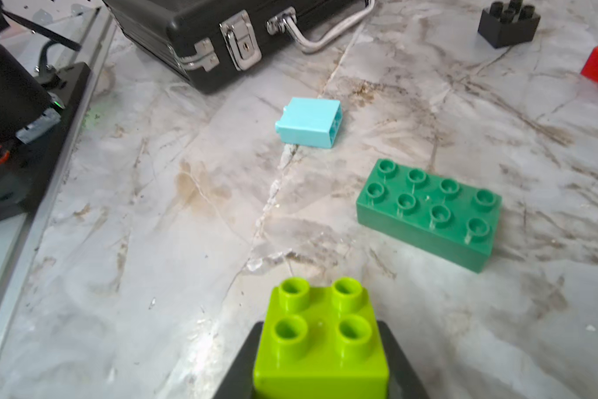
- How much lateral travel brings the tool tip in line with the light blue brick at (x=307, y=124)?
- Left: 10 millimeters
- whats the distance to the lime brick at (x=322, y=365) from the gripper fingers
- 26 millimeters
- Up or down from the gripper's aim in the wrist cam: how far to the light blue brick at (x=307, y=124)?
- Up: 24 millimeters
